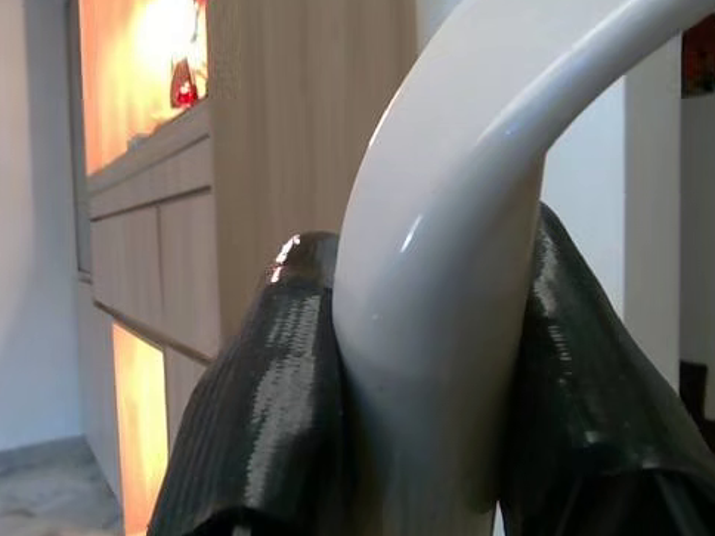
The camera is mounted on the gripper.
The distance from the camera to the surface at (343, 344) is 6.6 cm.
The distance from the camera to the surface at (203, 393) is 6.5 cm.
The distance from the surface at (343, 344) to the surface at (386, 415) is 0.9 cm.
